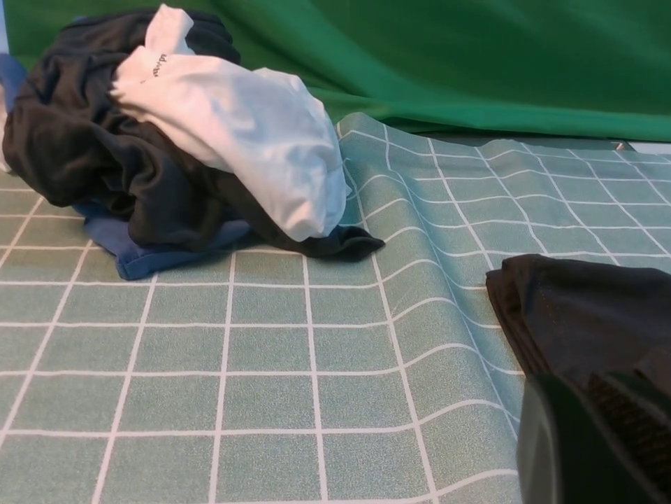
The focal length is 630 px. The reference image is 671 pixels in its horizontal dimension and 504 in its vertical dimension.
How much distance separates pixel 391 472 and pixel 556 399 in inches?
7.60

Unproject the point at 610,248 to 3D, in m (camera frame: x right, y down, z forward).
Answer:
(0.200, -0.002, 0.461)

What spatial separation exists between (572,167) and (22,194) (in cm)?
45.5

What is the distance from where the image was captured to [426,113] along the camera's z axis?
2.006 feet

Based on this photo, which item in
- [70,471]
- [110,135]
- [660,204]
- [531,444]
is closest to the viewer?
[531,444]

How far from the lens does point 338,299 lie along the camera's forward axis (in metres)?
0.385

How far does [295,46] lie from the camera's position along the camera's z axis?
59.5cm

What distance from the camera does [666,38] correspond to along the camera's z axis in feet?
1.996

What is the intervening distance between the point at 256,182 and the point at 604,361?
0.730ft

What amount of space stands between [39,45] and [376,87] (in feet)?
1.067

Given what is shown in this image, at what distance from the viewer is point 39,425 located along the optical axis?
28.7 cm

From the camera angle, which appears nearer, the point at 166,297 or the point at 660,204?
the point at 166,297

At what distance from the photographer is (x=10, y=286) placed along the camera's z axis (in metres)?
0.371

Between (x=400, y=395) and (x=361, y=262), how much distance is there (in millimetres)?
122

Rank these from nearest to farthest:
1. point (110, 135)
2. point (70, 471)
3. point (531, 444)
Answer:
point (531, 444) → point (70, 471) → point (110, 135)

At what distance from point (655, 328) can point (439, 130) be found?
31.2 cm

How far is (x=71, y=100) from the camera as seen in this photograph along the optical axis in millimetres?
377

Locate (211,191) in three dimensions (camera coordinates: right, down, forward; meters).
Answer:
(-0.078, -0.038, 0.398)

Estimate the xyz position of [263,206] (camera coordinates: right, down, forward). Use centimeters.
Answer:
(-4.5, -2.8, 39.2)

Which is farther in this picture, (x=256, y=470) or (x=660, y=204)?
(x=660, y=204)

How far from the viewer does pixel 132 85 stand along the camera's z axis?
0.385m

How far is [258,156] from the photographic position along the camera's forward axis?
0.386 meters

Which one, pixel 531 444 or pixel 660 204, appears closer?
pixel 531 444
